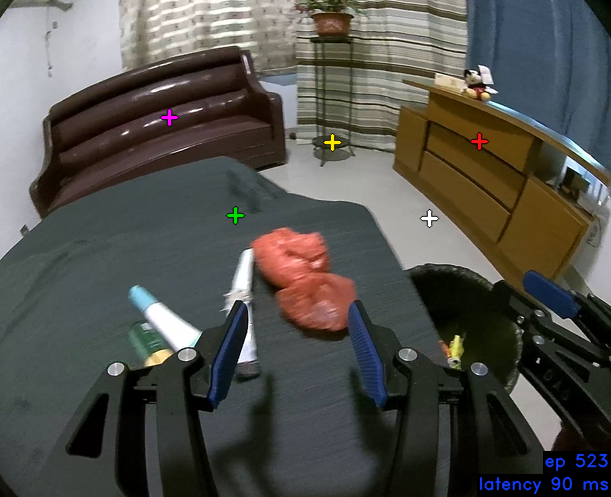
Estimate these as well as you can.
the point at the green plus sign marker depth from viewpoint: 288 mm
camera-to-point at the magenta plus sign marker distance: 1469 mm
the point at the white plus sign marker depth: 1242 mm
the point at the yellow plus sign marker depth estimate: 1752 mm
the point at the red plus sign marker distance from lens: 823 mm
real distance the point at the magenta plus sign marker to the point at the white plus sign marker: 1882 mm
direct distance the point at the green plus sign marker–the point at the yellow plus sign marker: 1670 mm
